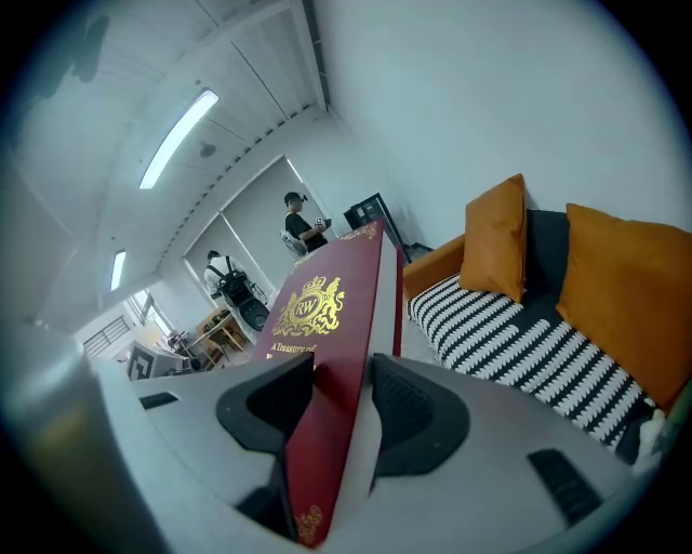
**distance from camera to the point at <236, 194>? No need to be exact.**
8 feet

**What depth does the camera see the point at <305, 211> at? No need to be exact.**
9 feet

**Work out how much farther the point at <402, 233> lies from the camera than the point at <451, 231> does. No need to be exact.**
4 feet

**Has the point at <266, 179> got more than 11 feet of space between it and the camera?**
no

